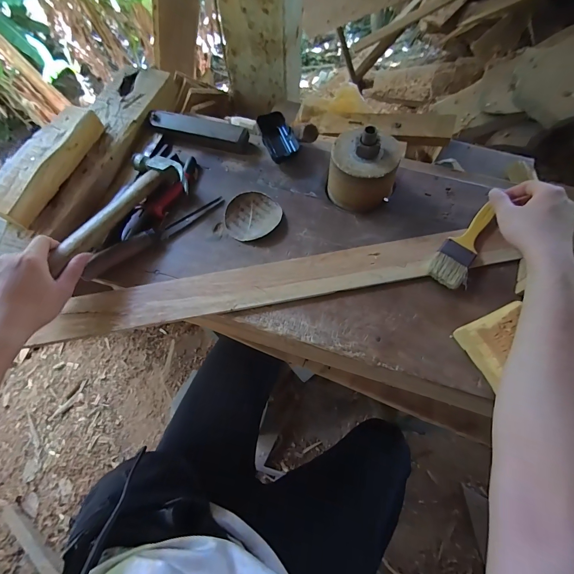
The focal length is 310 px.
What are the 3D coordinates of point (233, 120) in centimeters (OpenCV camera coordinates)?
(-10.1, -31.9, 58.8)

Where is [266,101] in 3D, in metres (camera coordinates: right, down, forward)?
(-0.052, -0.472, 0.779)

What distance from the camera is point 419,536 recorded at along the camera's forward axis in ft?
3.01

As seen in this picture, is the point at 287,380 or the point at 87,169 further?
the point at 287,380

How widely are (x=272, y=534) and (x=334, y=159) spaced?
648mm

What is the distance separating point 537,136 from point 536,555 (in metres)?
1.64

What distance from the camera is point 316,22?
5.626 ft

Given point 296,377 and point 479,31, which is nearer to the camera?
point 296,377

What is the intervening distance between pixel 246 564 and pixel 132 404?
0.91 metres

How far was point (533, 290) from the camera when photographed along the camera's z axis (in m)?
0.34

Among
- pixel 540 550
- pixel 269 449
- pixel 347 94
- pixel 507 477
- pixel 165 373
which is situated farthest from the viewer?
pixel 165 373

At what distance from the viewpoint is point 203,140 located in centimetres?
56.6

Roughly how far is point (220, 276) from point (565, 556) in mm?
434

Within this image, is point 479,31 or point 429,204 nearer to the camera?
point 429,204

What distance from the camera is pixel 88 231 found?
16.59 inches

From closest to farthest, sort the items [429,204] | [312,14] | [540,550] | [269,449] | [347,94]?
[540,550] < [429,204] < [347,94] < [269,449] < [312,14]

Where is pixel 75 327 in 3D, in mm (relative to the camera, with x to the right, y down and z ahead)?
(-292, 56, 423)

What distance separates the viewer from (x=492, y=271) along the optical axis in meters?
0.44

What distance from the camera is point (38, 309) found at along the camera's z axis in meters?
0.36

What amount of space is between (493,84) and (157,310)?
5.490ft

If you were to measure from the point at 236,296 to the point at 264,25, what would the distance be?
0.58 m

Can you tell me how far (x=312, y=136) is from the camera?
18.87 inches

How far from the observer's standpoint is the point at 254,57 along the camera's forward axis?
69.4 centimetres
